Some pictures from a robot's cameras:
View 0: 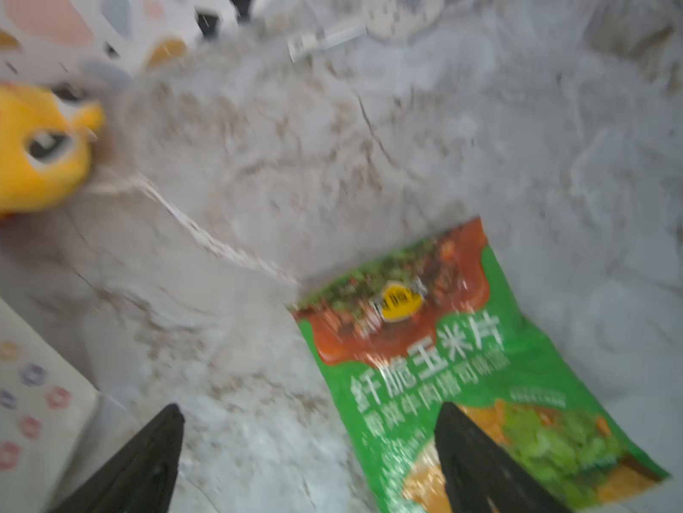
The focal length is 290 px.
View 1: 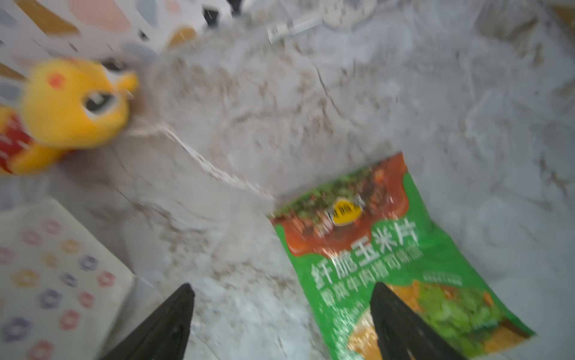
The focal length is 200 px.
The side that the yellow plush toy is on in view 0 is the left.
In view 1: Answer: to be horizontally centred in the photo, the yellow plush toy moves right.
